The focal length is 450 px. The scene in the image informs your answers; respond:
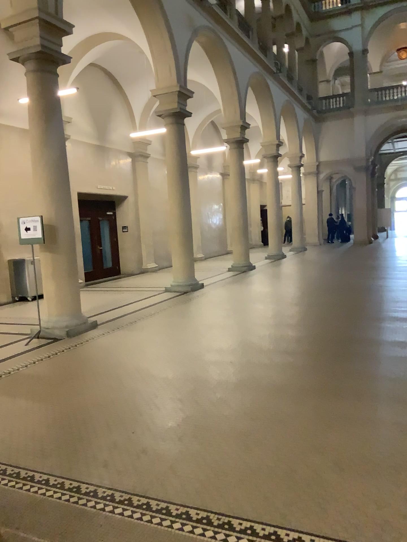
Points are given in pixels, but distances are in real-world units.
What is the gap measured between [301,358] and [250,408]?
1.36 metres

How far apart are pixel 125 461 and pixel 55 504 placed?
53 centimetres

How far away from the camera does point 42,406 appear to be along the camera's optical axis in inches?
157

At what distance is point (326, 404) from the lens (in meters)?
3.69

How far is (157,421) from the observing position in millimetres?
3557

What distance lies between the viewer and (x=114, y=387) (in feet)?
14.3

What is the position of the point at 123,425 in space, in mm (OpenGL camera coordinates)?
(-623, -1256, -3518)

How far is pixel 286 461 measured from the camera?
287cm

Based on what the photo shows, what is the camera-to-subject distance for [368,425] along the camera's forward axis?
129 inches

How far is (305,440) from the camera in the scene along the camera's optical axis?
3.12 meters

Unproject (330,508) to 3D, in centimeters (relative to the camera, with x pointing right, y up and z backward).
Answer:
(68, -129, -239)

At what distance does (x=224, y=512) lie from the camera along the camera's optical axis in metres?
2.40

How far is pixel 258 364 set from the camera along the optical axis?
4.77 m

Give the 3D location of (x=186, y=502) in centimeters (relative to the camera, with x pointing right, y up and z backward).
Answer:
(-9, -132, -251)
